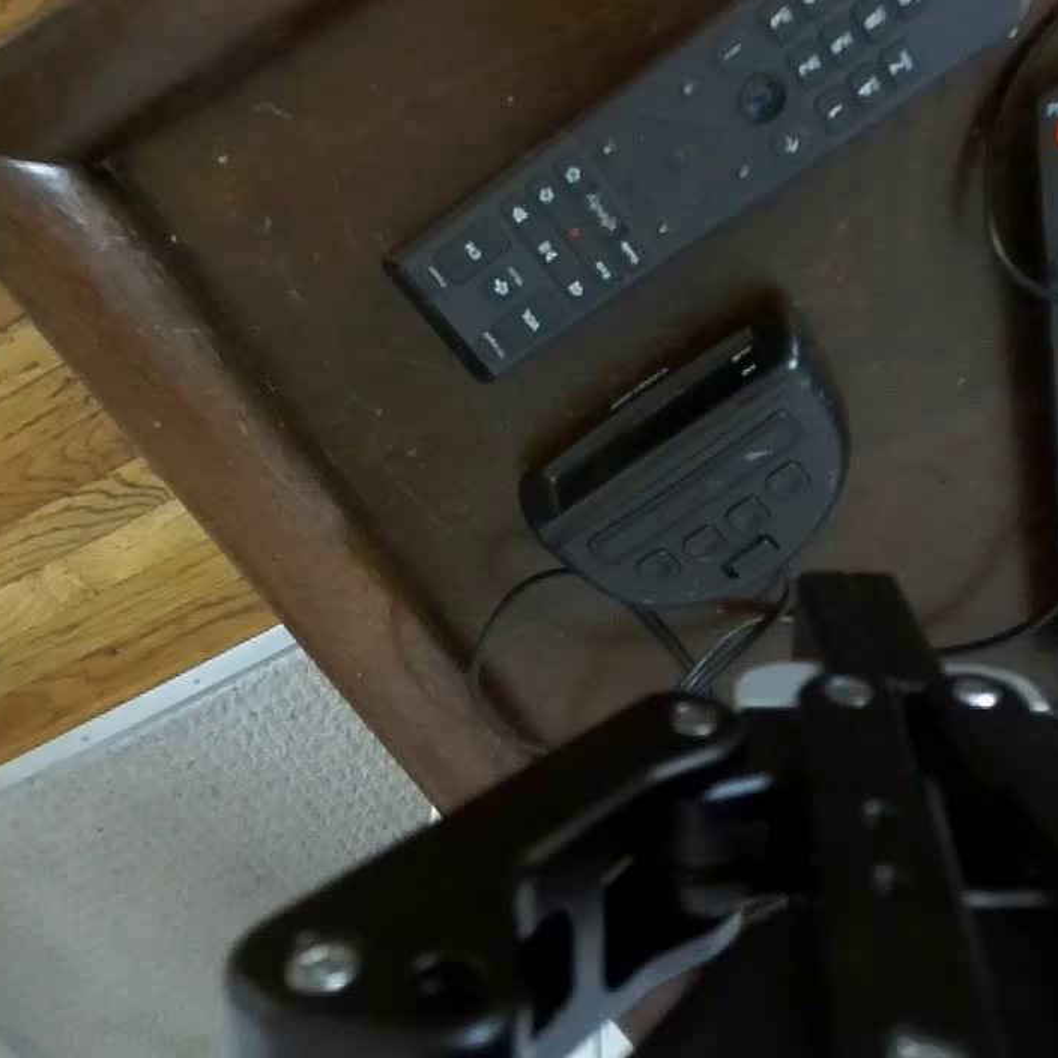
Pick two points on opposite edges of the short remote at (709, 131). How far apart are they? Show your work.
Actual size ~ 4.3 cm
Edges: (661, 60), (756, 201)
Size in the image = sqrt((756 - 661)**2 + (201 - 60)**2) = 170 px
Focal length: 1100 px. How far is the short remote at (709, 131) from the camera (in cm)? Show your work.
Depth = focal length * actual size / size in the image = 1100 * 4.3 / 170 = 27.8 cm
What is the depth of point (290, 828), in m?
1.260
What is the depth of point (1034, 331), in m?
0.339
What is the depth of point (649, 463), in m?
0.310
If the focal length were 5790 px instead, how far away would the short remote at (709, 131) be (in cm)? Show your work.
Depth = focal length * actual size / size in the image = 5790 * 4.3 / 170 = 146.5 cm
